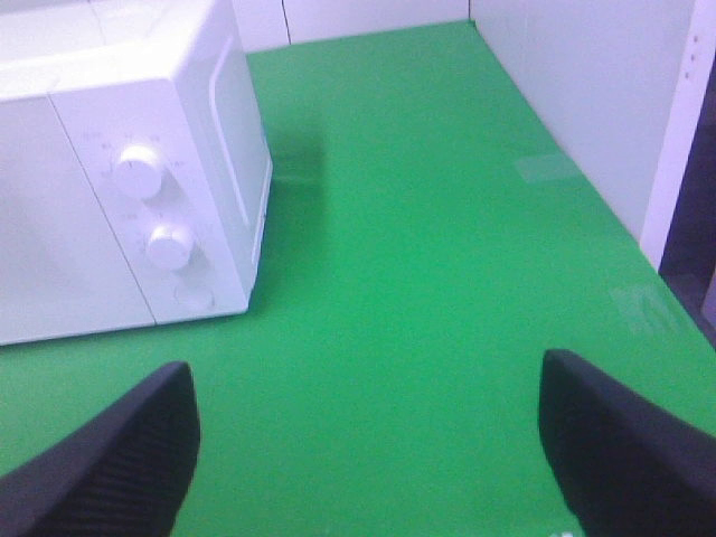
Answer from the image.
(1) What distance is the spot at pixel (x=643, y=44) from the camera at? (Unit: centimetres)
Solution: 52.3 cm
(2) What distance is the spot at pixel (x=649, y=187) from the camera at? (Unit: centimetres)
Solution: 54.9 cm
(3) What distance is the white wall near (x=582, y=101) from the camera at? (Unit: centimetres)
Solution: 66.2 cm
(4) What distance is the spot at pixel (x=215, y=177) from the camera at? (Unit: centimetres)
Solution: 48.4 cm
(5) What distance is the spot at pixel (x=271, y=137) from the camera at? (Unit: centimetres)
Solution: 84.3 cm
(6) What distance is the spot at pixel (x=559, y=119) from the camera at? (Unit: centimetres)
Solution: 72.8 cm
